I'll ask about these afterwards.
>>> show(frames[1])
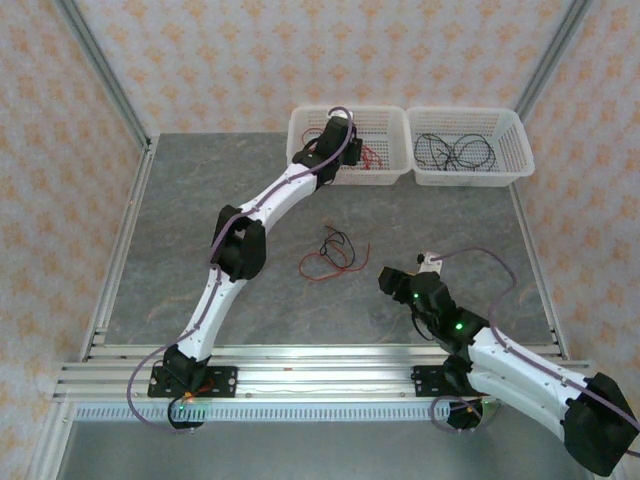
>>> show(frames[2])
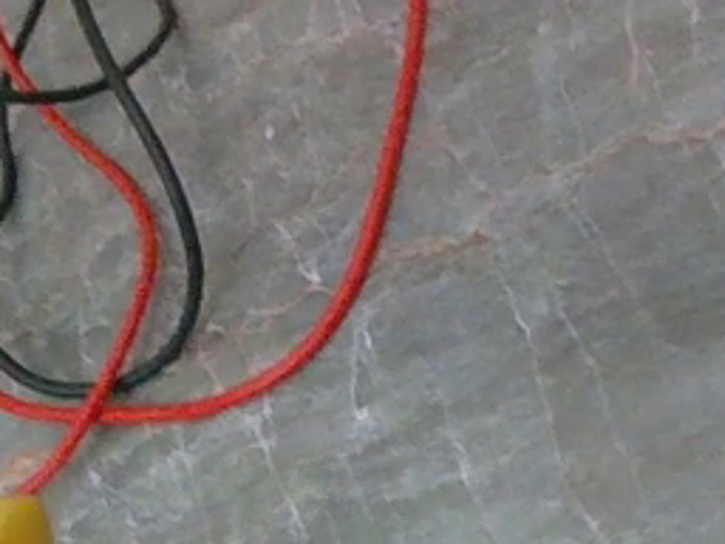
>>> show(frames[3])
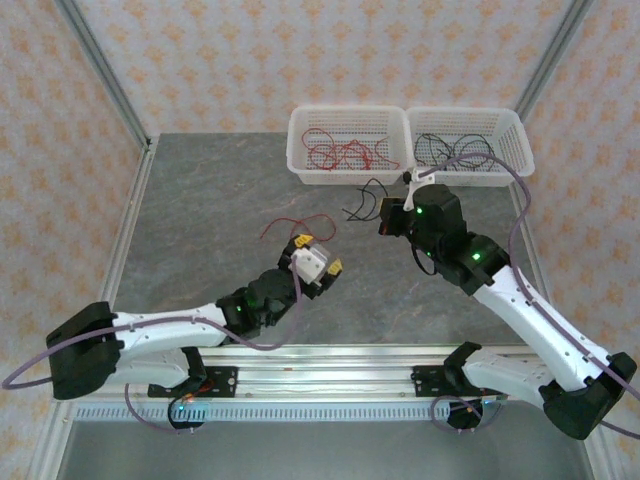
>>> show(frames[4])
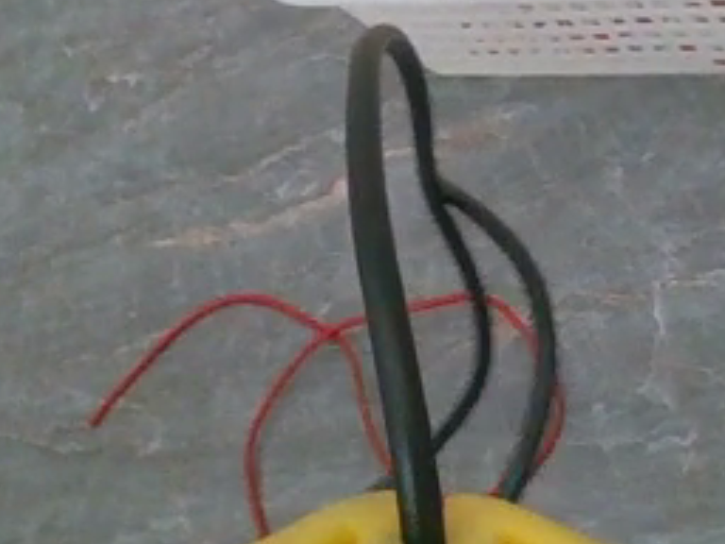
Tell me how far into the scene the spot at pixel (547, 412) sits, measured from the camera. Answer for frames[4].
16.2 inches
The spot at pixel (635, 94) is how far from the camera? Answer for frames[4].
18.4 inches
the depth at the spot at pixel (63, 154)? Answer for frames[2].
11.0 inches
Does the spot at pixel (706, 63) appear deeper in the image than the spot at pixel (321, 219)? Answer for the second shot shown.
no
